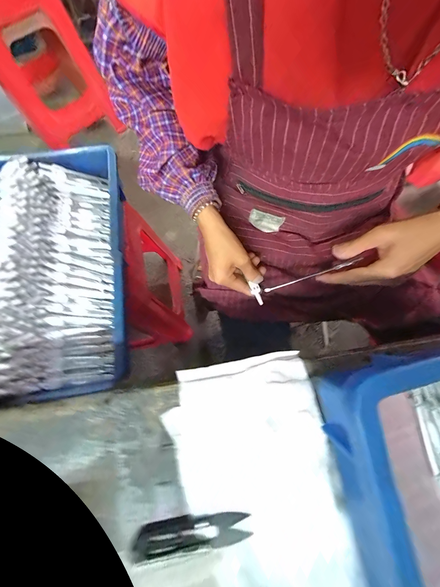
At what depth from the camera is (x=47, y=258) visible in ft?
1.278

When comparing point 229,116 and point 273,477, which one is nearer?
point 273,477

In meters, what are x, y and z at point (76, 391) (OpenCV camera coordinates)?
(-0.221, 0.151, 0.333)

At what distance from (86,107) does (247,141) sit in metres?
1.044

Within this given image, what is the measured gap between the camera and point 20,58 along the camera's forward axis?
2.657 ft

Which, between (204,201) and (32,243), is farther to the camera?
(32,243)

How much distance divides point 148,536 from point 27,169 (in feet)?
1.795

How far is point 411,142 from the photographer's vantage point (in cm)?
19.8

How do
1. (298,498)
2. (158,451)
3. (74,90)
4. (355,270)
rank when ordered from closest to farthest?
(298,498), (158,451), (355,270), (74,90)

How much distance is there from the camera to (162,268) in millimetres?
895

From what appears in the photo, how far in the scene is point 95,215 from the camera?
426 mm

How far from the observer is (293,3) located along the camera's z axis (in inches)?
5.37

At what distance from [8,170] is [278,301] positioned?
0.516m

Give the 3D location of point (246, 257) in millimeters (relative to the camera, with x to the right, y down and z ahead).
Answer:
(36, -51, 303)

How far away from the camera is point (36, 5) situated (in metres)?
0.658

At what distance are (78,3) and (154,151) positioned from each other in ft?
5.547

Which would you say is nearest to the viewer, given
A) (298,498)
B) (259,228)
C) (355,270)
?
(298,498)

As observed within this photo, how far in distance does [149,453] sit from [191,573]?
0.100m

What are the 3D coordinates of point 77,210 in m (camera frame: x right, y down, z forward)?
(-0.279, -0.162, 0.424)

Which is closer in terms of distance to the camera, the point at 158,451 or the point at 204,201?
the point at 158,451

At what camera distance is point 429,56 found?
0.147 metres

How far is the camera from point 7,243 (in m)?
0.338

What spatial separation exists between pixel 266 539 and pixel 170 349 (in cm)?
66.6
